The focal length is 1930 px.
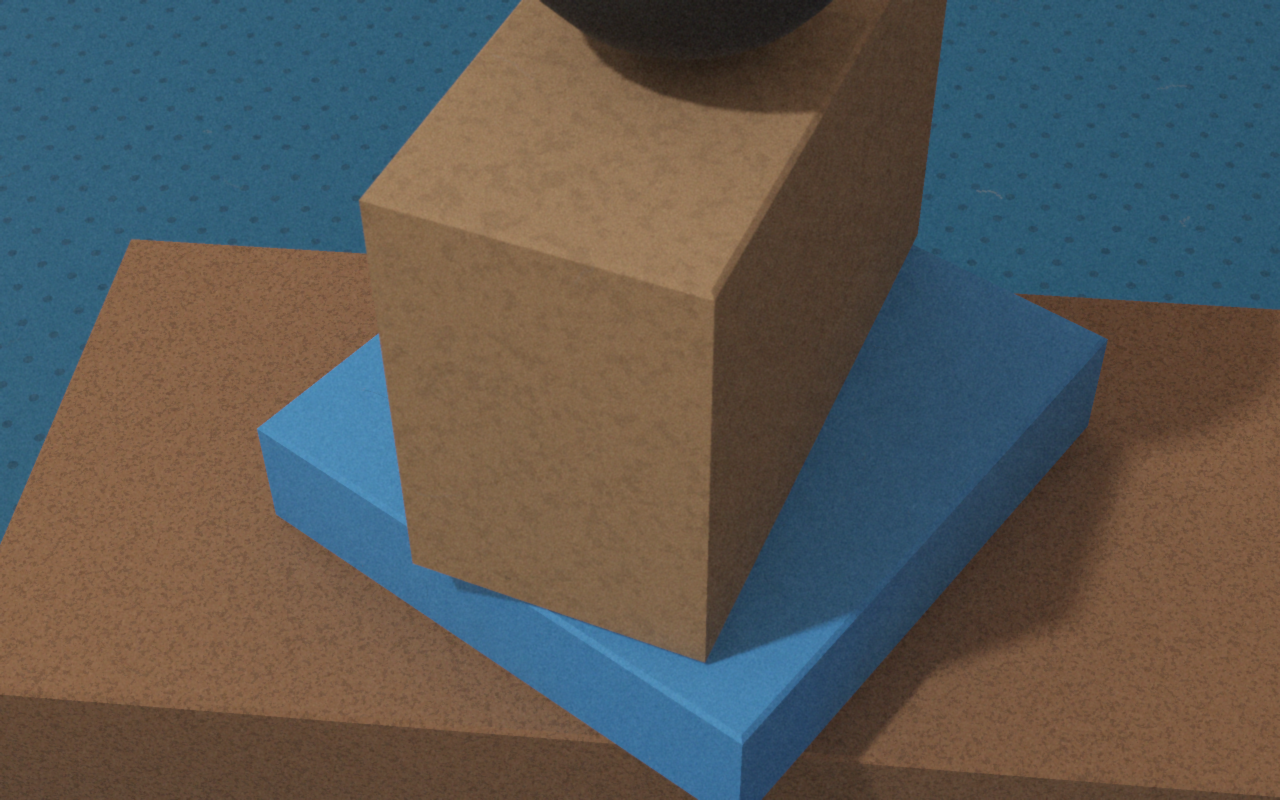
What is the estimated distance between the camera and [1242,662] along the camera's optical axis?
12.58 inches

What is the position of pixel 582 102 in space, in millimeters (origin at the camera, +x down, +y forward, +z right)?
(-41, 263, -8)

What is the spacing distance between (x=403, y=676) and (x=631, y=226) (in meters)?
0.107

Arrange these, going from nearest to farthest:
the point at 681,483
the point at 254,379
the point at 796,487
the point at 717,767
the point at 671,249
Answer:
1. the point at 671,249
2. the point at 681,483
3. the point at 717,767
4. the point at 796,487
5. the point at 254,379

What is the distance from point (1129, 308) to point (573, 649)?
14.5 centimetres

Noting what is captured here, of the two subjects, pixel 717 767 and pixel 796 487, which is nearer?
pixel 717 767

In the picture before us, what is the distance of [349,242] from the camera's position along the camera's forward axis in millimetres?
497

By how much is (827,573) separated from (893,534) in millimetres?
14

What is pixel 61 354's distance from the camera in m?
0.469

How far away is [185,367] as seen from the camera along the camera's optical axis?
37.0cm

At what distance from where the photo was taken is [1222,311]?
378 mm

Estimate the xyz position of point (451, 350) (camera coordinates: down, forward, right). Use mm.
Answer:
(-7, 264, -26)

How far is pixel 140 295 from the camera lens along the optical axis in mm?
384

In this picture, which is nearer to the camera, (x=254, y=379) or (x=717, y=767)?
(x=717, y=767)

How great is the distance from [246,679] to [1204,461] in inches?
6.86

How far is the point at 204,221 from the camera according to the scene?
1.651 feet

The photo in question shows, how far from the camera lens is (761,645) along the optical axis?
0.293m
